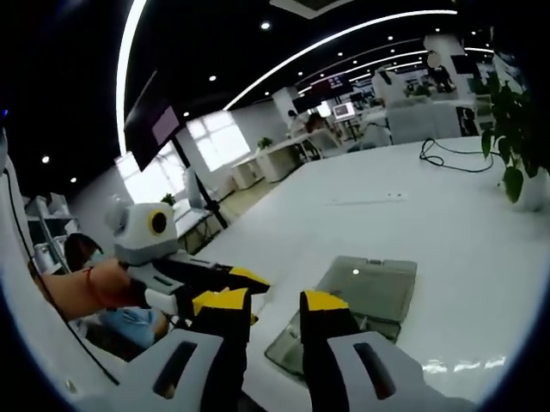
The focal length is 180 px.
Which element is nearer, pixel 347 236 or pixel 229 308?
pixel 229 308

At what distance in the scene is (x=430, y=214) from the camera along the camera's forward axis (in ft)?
1.059

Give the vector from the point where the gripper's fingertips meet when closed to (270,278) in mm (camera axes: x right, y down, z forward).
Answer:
(-17, 105, 298)

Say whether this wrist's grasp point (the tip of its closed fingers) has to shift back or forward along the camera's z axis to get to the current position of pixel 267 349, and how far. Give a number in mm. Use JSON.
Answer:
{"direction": "forward", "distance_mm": 83}

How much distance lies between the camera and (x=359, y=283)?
0.877ft

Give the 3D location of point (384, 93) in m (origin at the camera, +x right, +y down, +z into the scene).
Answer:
(1.284, -1.374, 1.531)

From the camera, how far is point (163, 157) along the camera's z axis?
4085 mm

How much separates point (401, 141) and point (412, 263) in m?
0.931

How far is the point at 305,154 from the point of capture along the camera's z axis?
4094 mm

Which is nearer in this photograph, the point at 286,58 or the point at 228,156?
the point at 286,58

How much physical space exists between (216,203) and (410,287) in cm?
99.8

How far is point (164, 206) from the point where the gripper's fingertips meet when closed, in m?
0.155

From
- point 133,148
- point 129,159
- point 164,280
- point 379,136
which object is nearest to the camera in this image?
point 164,280

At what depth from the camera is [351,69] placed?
169.89 inches

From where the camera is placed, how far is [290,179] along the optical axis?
1.108 metres

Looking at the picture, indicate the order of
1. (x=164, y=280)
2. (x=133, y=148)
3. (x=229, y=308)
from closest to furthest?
(x=229, y=308) → (x=164, y=280) → (x=133, y=148)

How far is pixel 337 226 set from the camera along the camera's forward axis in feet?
1.589

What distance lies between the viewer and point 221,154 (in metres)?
5.207

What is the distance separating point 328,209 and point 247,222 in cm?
37.7

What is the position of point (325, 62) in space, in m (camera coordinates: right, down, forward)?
(1.538, -4.589, 4.085)

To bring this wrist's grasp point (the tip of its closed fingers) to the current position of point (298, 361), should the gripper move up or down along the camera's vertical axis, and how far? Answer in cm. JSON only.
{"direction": "down", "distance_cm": 17.2}

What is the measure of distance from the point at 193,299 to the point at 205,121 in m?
5.936

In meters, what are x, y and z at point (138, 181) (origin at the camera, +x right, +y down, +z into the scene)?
(-3.582, -0.759, 3.753)

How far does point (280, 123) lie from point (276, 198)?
6286mm

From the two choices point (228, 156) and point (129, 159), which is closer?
point (129, 159)

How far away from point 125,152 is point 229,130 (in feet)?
10.882

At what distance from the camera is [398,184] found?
50.8 cm
